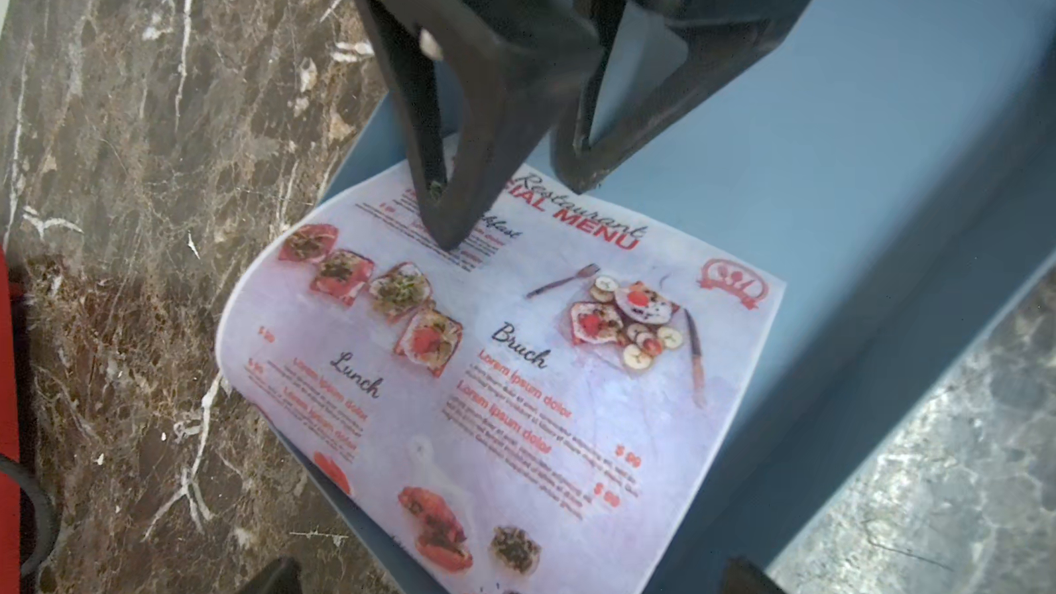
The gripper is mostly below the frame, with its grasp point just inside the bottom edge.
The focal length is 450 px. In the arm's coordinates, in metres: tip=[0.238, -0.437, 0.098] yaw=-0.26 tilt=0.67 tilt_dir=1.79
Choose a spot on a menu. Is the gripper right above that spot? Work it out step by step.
Menu: pixel (505, 384)
Spot straight below the gripper: (530, 558)
Error right in the image ≈ -0.007 m
Error up in the image ≈ 0.038 m
Image right, in the arm's axes = (cos(yaw), sin(yaw)) = (cos(-0.26), sin(-0.26)) = (0.966, -0.257)
Image up, in the arm's axes = (-sin(yaw), cos(yaw)) = (0.257, 0.966)
Move = error right × image right + error up × image up = -0.007 × (0.966, -0.257) + 0.038 × (0.257, 0.966) = (0.003, 0.039) m
New position = tip + move = (0.238, -0.437) + (0.003, 0.039) = (0.241, -0.398) m
Length of the move = √(0.003² + 0.039²) = 0.039 m
Lined up (within 0.02 m)? 0.039 ≥ 0.02, so no
